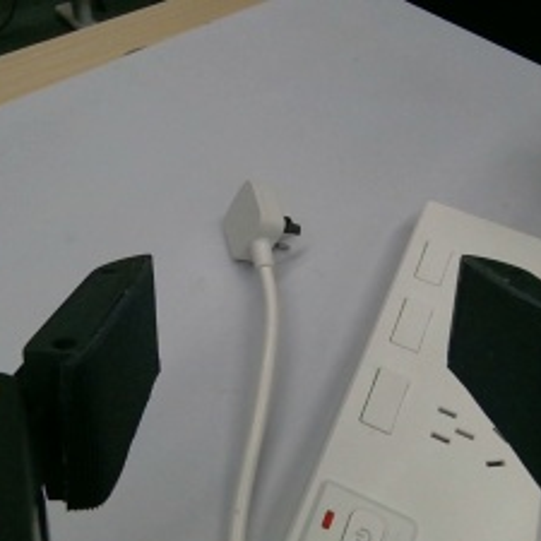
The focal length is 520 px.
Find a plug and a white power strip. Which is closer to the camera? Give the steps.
Plug: pixel (256, 222), depth: about 27.6 cm
White power strip: pixel (421, 498), depth: about 20.1 cm
Depths: 20.1 < 27.6
Closer to the camera: white power strip
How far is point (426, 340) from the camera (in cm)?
24.8
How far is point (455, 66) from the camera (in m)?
0.456
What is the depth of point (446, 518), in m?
0.198
